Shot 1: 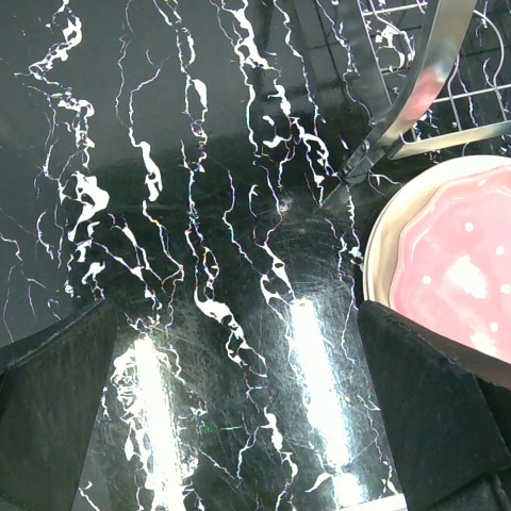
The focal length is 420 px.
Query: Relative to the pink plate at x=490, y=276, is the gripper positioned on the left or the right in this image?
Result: Left
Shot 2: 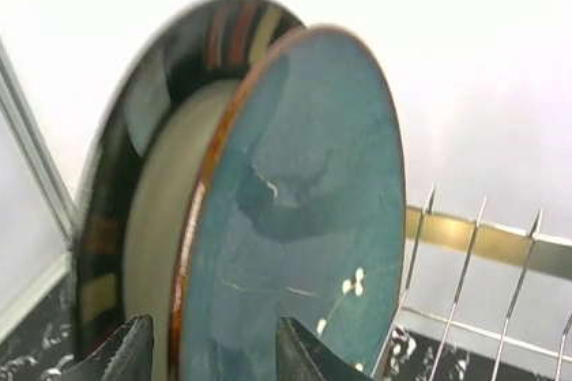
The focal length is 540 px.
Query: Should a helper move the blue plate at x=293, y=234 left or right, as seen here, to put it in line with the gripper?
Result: Left
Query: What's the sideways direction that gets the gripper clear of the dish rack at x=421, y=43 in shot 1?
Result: Left
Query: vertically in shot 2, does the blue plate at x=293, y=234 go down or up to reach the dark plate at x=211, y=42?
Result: Up
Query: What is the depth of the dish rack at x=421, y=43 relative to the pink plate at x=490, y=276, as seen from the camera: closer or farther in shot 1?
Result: Closer
